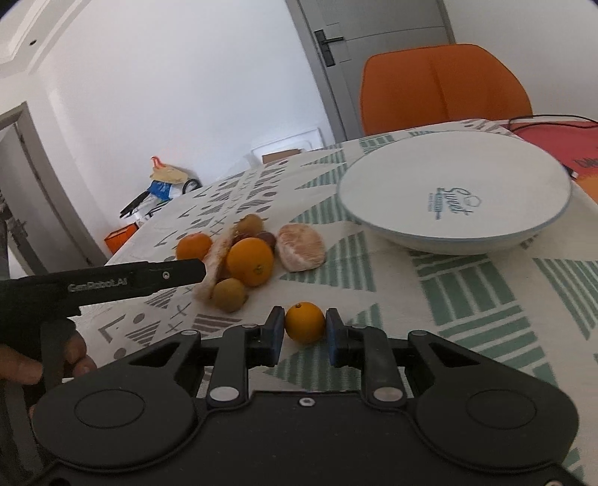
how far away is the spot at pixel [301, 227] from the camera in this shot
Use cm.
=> 25.7
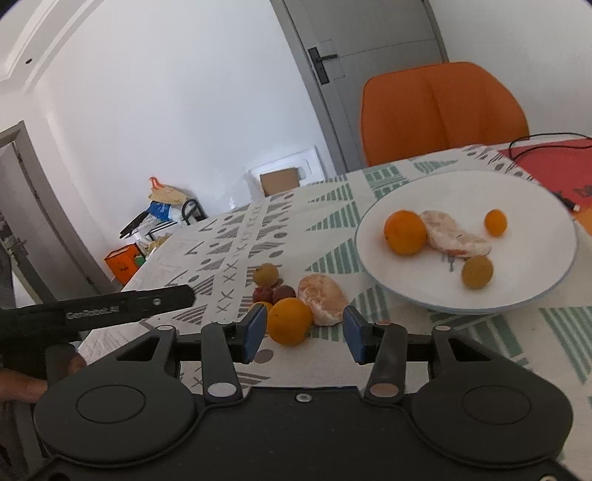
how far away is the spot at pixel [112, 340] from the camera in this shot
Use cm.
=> 30.7
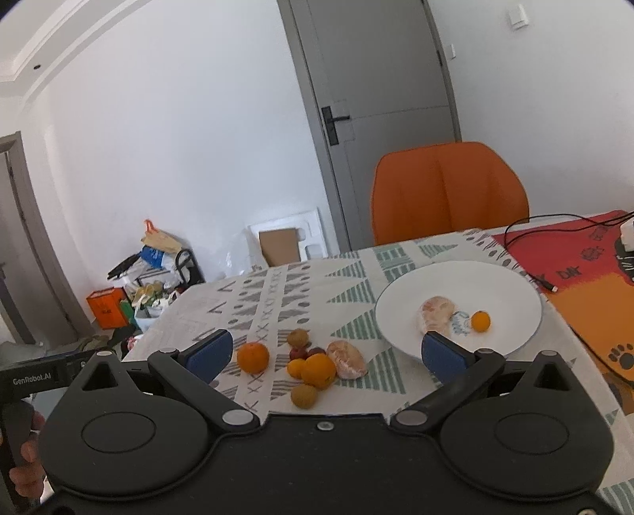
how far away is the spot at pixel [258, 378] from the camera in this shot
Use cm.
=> 34.2
